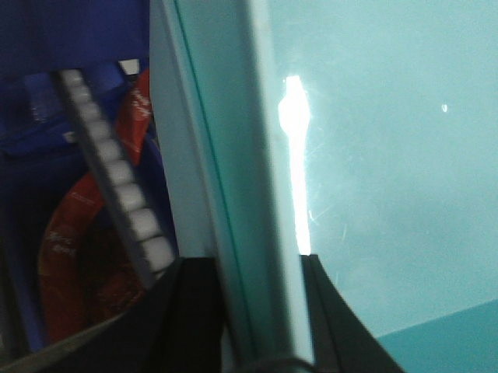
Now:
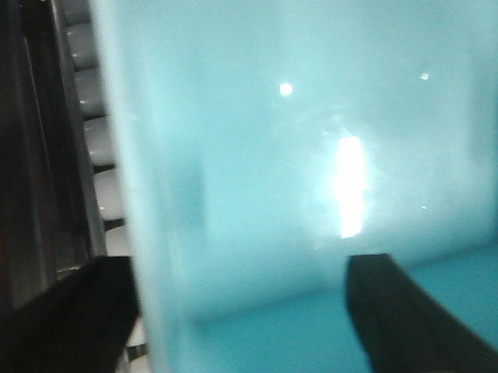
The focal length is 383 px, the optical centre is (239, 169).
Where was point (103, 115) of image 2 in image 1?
[111, 254]
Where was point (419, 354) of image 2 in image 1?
on the gripper
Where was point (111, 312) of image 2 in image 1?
on the gripper
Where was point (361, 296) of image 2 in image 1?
on the gripper
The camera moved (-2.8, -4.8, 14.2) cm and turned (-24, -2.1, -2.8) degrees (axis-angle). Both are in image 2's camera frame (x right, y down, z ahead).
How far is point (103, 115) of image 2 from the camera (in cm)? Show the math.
In image 1: (111, 254)
Lens distortion: small
Corrected for the turn = (111, 254) rotated by (24, 2.1, 2.8) degrees = (127, 85)
Shift in y = 85 − 115 = -30 px
Pixels from centre = 85 − 169 = -84 px
Depth = (focal length × move down − pixels from centre × move ahead) / shift = (383 × (-4.8) − (-84) × 14.2) / (-30) = (-1838.4 − (-1192.8)) / (-30) = -645.6 / (-30) = 21.5 cm
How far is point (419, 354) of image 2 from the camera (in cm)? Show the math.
In image 1: it moves with the camera, so can't triangulate
Estimated depth ≈ 7.0 cm
